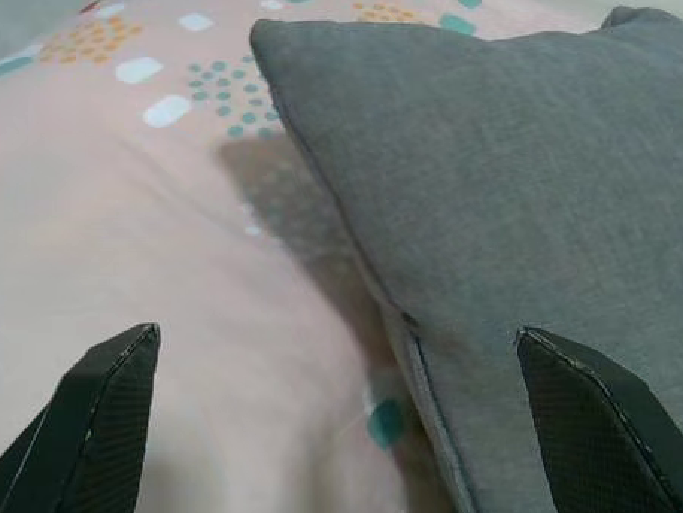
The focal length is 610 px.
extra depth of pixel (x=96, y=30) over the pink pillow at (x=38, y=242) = 3.6 inches
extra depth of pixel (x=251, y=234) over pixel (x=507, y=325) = 2.4 inches
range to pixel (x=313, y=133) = 8.6 inches
